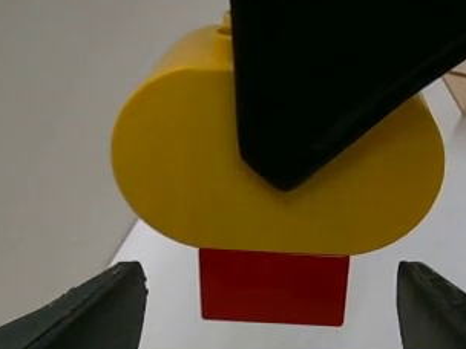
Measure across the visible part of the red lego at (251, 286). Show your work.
Actual size ~ 3.2 cm
Edges: (199, 284), (345, 291)
Apparent size = sqrt((345 - 199)**2 + (291 - 284)**2) = 146 px
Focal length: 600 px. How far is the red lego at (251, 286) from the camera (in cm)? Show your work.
Depth = focal length * actual size / apparent size = 600 * 3.2 / 146 = 13.2 cm
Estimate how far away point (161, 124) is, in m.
0.108
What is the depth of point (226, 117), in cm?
10.7
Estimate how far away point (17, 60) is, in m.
0.448
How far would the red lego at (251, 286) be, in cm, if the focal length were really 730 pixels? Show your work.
Depth = focal length * actual size / apparent size = 730 * 3.2 / 146 = 16.0 cm
